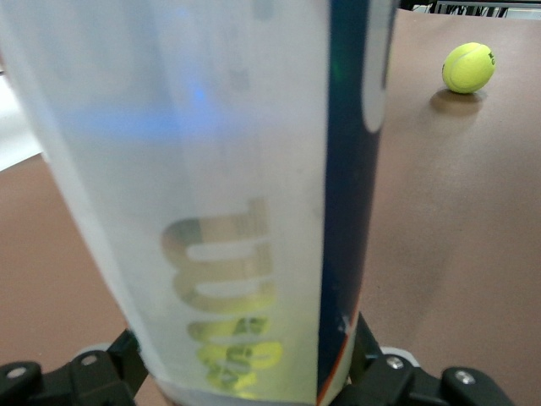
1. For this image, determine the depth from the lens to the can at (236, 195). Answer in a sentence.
That's 2.9 in.
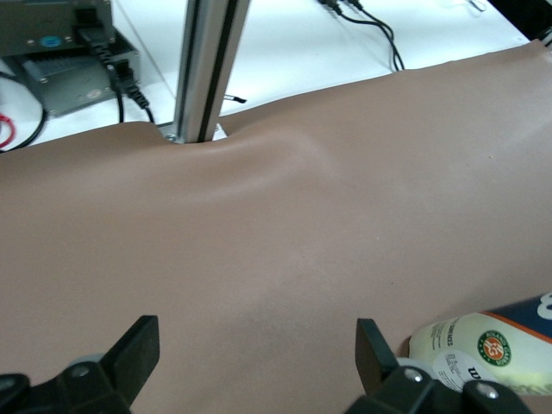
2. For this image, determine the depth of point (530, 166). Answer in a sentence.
That's 26.6 in.
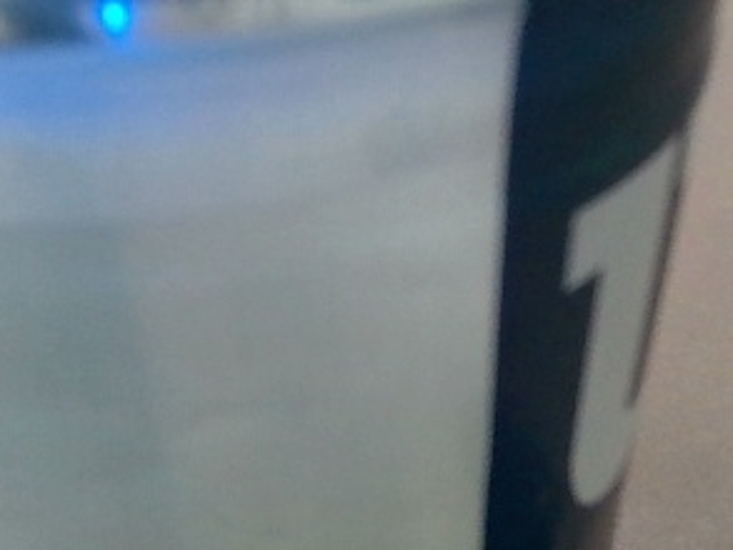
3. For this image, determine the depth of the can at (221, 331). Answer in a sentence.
That's 2.9 in.
